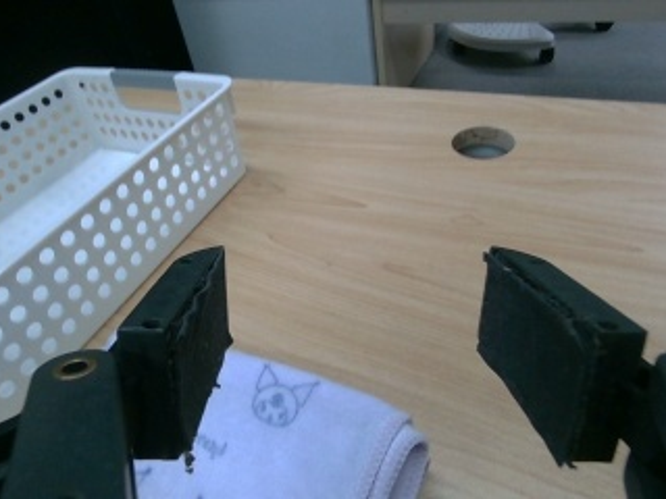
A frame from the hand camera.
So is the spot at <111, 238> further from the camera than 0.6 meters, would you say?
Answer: No.
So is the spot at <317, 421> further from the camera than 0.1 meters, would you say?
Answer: Yes.
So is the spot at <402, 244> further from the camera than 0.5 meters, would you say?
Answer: No.
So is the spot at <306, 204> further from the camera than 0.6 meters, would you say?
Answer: No.
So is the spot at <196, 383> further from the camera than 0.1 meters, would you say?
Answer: No.
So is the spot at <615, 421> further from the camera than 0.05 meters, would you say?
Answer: Yes.
